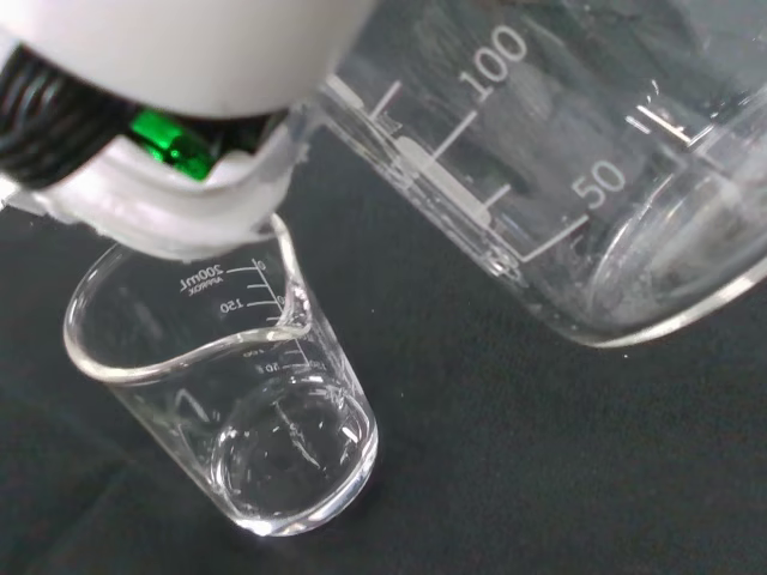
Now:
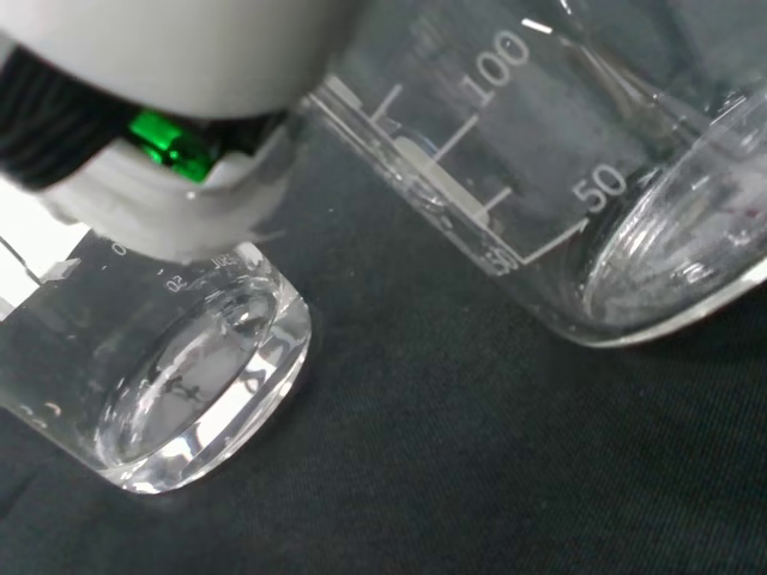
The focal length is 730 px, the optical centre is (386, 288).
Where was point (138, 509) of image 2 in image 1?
[249, 542]
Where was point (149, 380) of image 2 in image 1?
[285, 469]
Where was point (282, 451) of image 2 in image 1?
[369, 536]
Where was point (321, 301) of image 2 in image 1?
[380, 408]
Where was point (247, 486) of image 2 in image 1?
[345, 556]
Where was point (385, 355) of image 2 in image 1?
[441, 486]
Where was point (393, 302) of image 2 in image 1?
[442, 439]
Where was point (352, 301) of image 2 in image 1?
[408, 422]
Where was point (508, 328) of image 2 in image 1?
[530, 505]
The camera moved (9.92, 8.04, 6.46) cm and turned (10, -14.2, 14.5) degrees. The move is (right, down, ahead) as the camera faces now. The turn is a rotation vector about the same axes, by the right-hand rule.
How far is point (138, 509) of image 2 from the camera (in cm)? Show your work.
Same point in image 1: (249, 542)
Lens distortion: small
Corrected for the turn = (249, 542) rotated by (-10, 14.2, -14.5) degrees = (517, 699)
Parallax in x = 517 - 138 = 379 px
Pixels from centre = 517 - 386 = 131 px
Depth = (focal length · move right - pixels from centre · move ahead) / parallax = (730 · 9.92 - 131 · 6.46) / 379 = (7241.6 - 846.26) / 379 = 6395.34 / 379 = 16.9 cm
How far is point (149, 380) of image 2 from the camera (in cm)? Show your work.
Same point in image 1: (285, 469)
Lens distortion: small
Corrected for the turn = (285, 469) rotated by (-10, 14.2, -14.5) degrees = (534, 610)
Parallax in x = 534 - 149 = 385 px
Pixels from centre = 534 - 386 = 148 px
Depth = (focal length · move right - pixels from centre · move ahead) / parallax = (730 · 9.92 - 148 · 6.46) / 385 = (7241.6 - 956.08) / 385 = 6285.52 / 385 = 16.3 cm
